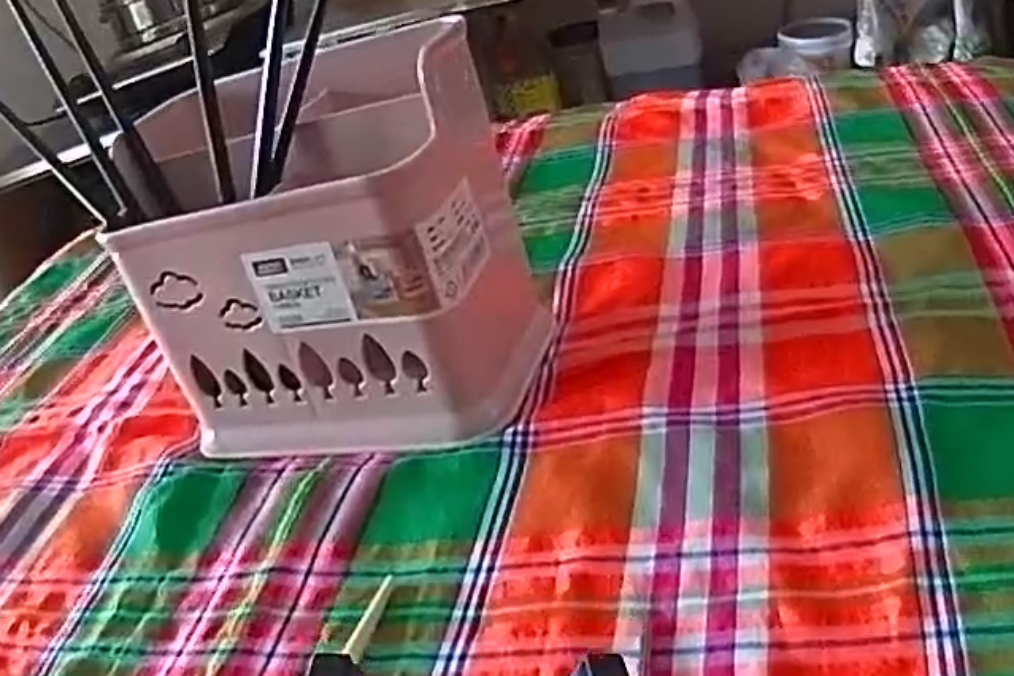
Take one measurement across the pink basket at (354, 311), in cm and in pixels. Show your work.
Physical span ~ 15.6 cm
Edges: (145, 322), (512, 210)
Span in the image = sqrt((512 - 145)**2 + (322 - 210)**2) = 384 px
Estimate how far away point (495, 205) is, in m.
0.379
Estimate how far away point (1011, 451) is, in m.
0.268
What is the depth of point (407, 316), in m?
0.345
